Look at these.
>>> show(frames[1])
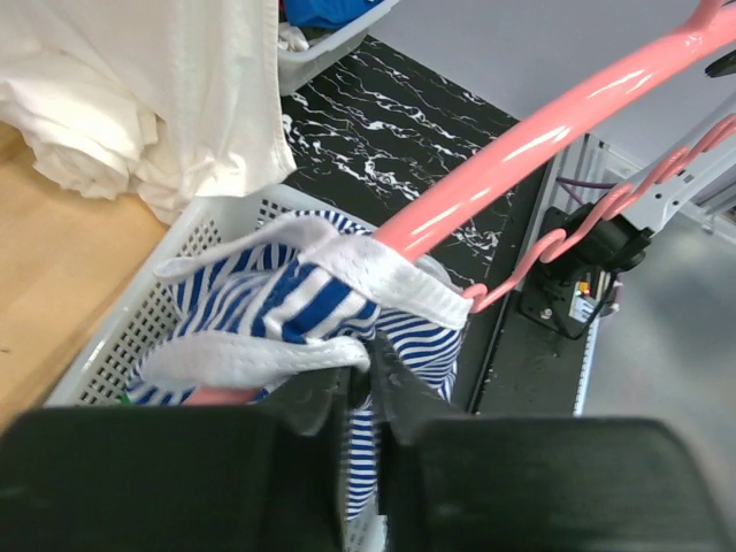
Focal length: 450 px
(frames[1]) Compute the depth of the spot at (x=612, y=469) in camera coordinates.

~1.3 in

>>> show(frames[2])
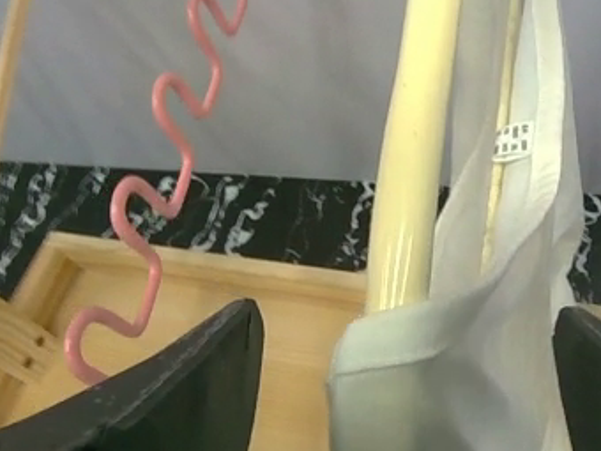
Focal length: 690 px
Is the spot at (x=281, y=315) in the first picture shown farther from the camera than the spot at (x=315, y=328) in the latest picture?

no

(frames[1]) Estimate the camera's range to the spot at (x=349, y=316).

~4.3 in

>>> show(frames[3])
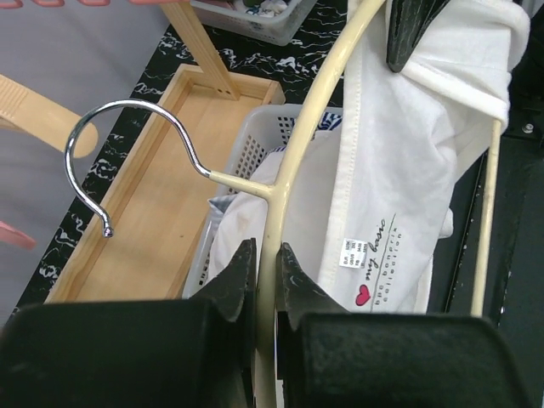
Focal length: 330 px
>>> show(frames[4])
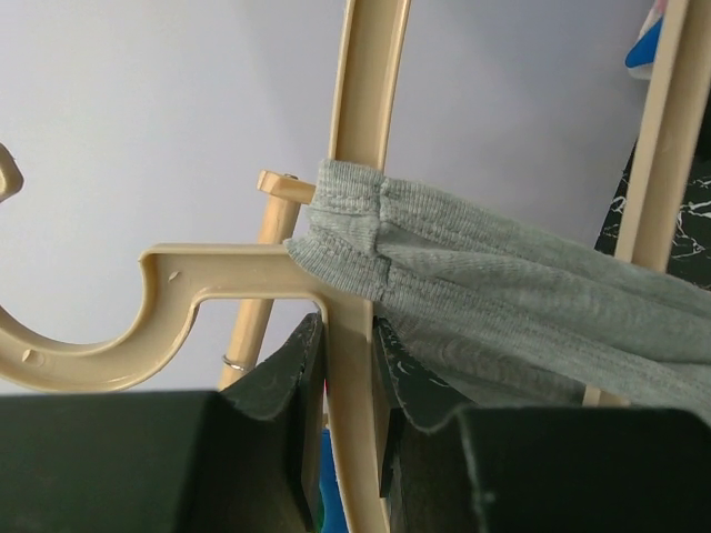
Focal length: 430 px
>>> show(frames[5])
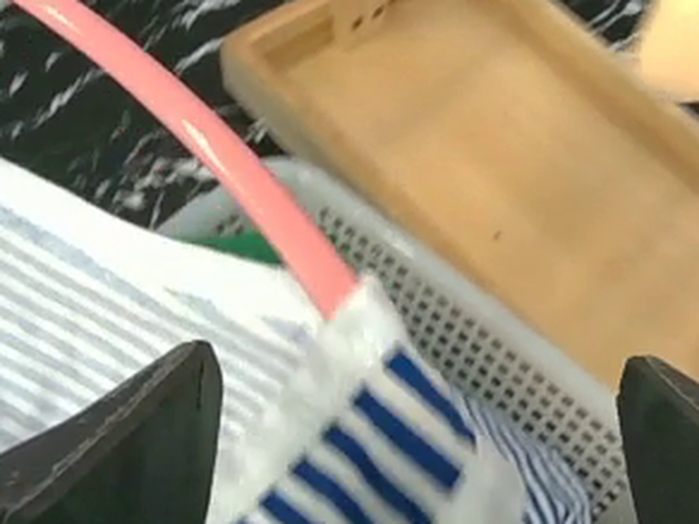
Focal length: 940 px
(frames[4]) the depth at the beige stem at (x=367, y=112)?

~4.6 in

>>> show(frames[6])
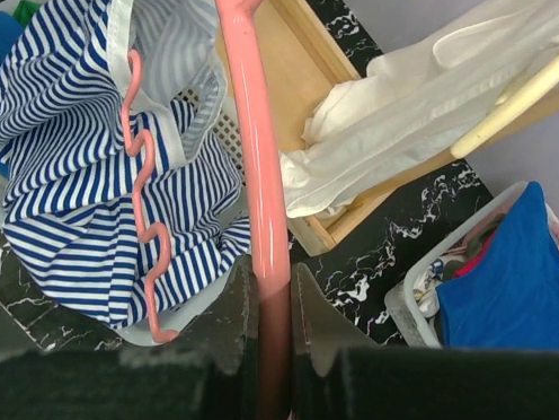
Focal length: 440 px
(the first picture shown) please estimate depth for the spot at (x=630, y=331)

~24.9 in

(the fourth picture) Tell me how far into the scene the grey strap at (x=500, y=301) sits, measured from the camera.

~5.2 in

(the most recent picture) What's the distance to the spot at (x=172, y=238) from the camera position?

~16.5 in

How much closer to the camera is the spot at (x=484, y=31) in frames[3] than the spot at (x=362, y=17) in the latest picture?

23.6 in

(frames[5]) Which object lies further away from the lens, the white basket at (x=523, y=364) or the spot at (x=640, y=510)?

the white basket at (x=523, y=364)

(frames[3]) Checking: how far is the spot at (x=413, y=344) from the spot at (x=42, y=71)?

~29.7 in

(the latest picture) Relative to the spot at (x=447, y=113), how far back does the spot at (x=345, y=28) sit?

~18.5 in

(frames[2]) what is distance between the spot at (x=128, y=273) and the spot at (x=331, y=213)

~8.4 in

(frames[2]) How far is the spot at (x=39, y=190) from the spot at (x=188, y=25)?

~13.6 in

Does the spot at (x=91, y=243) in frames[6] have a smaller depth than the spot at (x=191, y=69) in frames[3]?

yes

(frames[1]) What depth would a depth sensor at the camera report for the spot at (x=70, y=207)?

~18.9 in

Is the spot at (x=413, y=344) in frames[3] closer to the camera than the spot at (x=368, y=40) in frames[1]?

yes

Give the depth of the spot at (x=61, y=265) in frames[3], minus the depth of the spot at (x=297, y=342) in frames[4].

21.8 in

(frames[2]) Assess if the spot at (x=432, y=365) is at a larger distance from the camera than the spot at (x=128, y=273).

no

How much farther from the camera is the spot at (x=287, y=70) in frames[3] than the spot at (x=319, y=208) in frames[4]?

22.0 in

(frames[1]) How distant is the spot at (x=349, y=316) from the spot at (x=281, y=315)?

~0.6 in

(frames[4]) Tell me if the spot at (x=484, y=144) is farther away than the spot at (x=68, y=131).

yes

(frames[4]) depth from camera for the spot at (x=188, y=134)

~21.7 in

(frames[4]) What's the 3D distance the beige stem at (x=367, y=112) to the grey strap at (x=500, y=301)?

~2.7 in

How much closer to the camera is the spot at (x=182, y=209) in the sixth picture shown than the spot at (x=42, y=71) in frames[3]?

6.0 in

